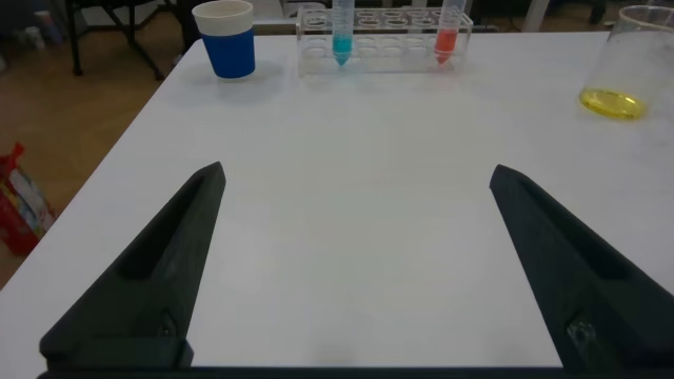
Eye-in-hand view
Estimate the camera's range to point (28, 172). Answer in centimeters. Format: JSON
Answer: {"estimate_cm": 146.6}
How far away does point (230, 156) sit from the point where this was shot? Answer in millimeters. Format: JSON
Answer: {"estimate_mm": 361}
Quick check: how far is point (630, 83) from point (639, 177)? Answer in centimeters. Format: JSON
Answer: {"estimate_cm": 11.8}
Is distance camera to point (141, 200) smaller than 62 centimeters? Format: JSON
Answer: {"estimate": true}
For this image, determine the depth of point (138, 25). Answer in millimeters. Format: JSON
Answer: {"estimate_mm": 2779}
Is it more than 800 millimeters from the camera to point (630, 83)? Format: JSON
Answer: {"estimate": false}
